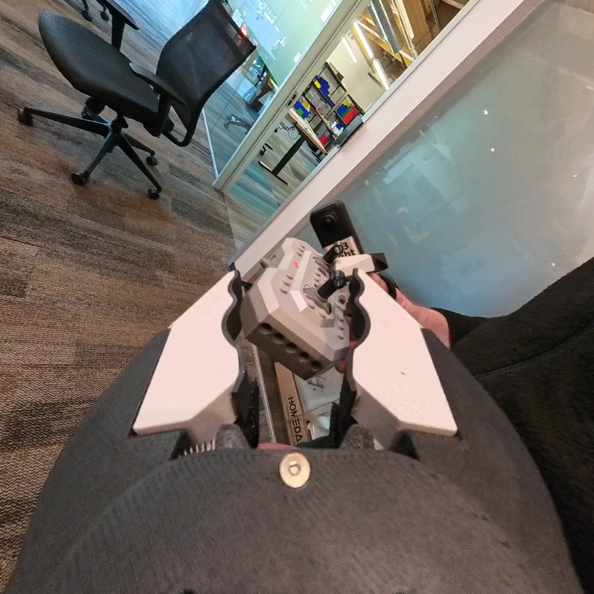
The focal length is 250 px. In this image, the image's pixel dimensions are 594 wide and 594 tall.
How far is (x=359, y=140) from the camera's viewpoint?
122.9cm

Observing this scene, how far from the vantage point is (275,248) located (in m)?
1.544

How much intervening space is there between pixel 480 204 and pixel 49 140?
6.849 feet

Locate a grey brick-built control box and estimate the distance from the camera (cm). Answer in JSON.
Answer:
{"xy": [289, 324], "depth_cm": 12.3}

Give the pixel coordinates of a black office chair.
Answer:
(128, 80)

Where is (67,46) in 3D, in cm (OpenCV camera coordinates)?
(-97.9, -106.9, 106.2)

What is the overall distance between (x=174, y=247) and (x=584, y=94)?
6.064 ft

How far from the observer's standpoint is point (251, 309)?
12.8 centimetres

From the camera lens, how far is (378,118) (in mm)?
1176

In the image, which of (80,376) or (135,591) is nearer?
(135,591)

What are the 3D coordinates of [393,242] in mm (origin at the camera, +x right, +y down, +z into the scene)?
(423, -242, 1098)

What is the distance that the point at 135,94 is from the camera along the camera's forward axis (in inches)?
47.76

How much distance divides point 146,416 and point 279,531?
0.136ft

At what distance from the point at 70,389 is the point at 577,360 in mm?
1231

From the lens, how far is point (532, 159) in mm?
823

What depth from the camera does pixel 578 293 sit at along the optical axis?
0.223 metres

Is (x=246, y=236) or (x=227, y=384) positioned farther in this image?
(x=246, y=236)

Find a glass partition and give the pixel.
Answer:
(450, 161)

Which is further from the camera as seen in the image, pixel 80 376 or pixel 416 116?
pixel 416 116

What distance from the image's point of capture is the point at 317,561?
0.039 m
